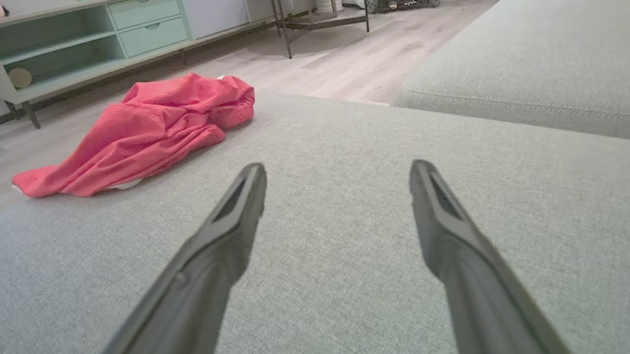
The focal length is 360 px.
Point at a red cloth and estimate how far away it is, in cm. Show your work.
Position in the image: (173, 117)
Opposite edges: (116, 103), (153, 175)
Apparent span = sqrt((153 - 116)^2 + (175 - 103)^2) = 81 px
Physical span: about 8.3 cm
Distance = focal length * physical span / apparent span = 360 * 8.3 / 81 = 36.9 cm
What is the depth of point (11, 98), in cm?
159.7
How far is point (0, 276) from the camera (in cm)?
29.4
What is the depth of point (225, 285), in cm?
7.8
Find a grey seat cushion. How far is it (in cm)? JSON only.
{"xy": [602, 59], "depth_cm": 54.4}
